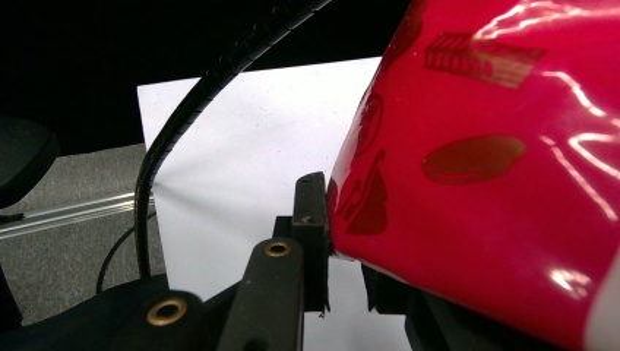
Q1. Depth of the glossy red bag seen at (474,160) from the viewer (centimeters)?
A1. ~5.4 cm

Q2. Depth reading at the surface at (297,69) (centimeters)?
A2. ~41.1 cm

Q3. From where the camera stands, is the surface at (89,154) or the surface at (519,244) closer?
A3. the surface at (519,244)

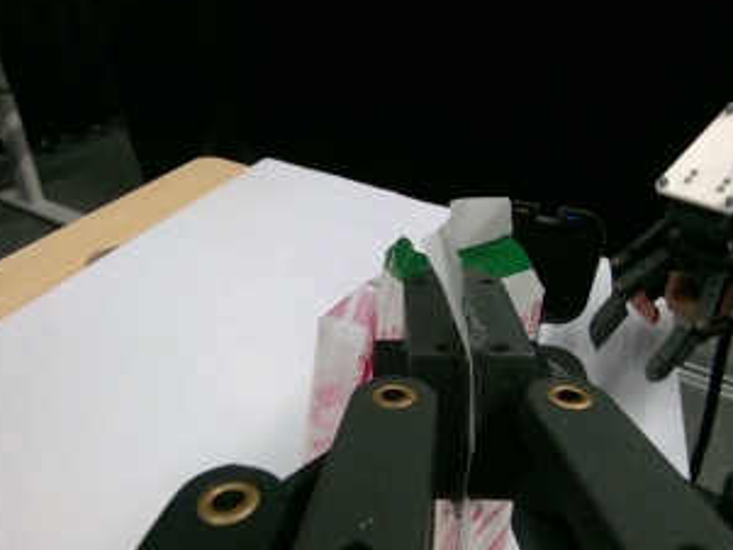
Q4. Depth of the surface at (98,137) from the viewer (centimeters)?
A4. ~238.3 cm

Q5. Depth reading at the surface at (724,137) (centimeters)?
A5. ~33.0 cm

Q6. From where the camera stands, is the surface at (108,76) or the surface at (695,337) closer?
A6. the surface at (695,337)

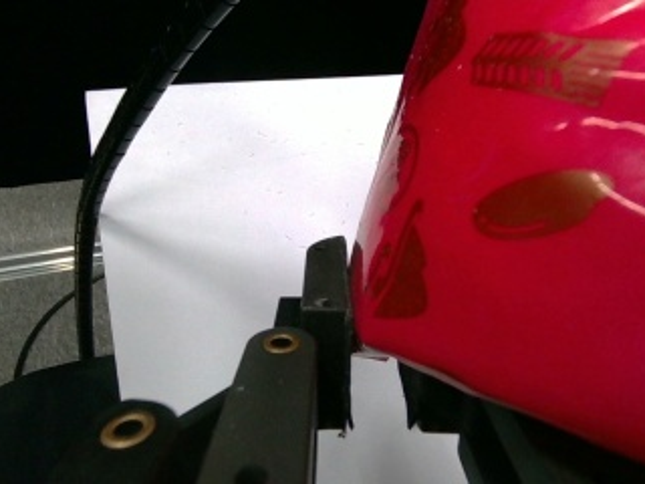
Q7. Depth of the surface at (269,103) from the viewer (centimeters)?
A7. ~36.3 cm

Q8. Depth reading at the bag seen at (553,253) (centimeters)?
A8. ~5.2 cm

Q9. From where the camera stands, is the surface at (567,59) or the surface at (363,390) closer?
A9. the surface at (567,59)

